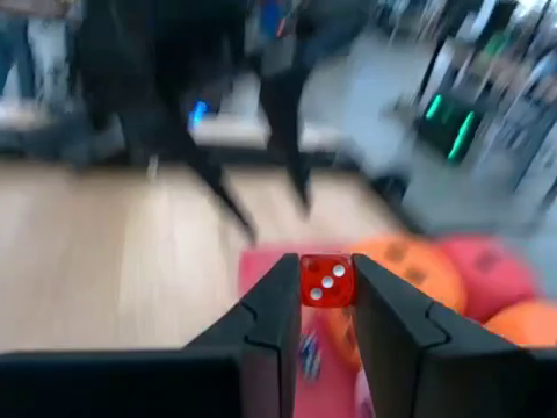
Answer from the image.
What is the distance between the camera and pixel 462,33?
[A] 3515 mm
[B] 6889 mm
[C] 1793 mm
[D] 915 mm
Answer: [A]
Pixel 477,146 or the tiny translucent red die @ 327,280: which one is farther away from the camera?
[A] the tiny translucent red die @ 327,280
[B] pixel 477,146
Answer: [B]
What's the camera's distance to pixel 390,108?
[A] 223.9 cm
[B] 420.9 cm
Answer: [B]
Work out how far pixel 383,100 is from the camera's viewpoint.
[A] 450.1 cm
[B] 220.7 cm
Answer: [A]
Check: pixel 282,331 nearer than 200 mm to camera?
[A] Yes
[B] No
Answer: [A]
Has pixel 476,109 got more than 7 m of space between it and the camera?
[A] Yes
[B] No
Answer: [B]
